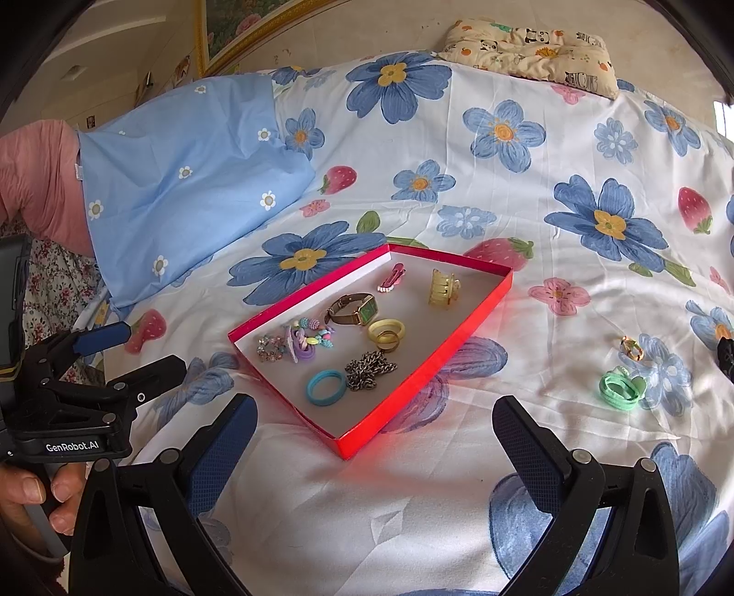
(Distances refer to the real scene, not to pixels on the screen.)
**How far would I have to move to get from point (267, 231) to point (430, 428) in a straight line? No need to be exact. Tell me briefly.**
roughly 59 centimetres

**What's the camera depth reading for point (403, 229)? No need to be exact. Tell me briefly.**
52 centimetres.

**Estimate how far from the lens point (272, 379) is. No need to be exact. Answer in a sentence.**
The depth is 26 centimetres.

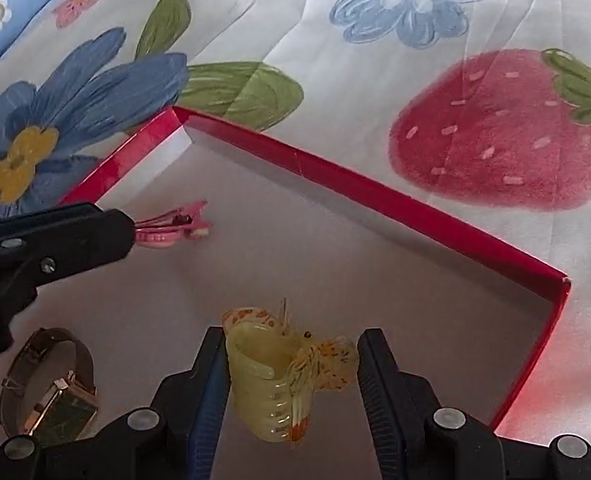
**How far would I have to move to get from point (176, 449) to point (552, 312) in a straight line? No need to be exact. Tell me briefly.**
roughly 10 centimetres

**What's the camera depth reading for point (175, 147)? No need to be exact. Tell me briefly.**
23 centimetres.

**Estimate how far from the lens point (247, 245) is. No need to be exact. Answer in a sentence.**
The depth is 18 centimetres.

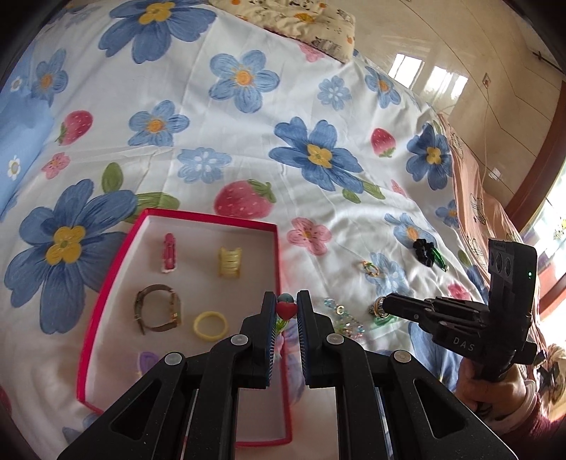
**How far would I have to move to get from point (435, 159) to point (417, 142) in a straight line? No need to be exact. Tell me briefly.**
roughly 11 centimetres

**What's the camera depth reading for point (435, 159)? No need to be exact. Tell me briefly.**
68 centimetres.

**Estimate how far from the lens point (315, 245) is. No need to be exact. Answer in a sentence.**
The depth is 36 centimetres.

